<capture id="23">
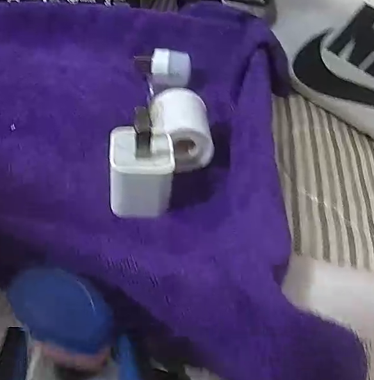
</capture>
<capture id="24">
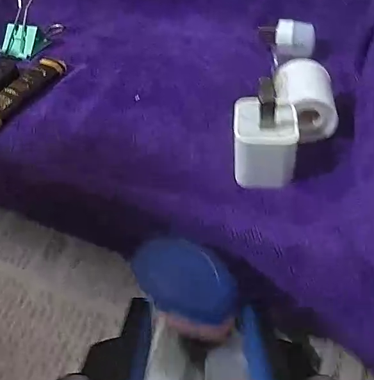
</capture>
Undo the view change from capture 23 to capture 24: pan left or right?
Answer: right
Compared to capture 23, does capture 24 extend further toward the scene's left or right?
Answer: left
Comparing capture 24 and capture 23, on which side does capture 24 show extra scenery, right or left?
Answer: left
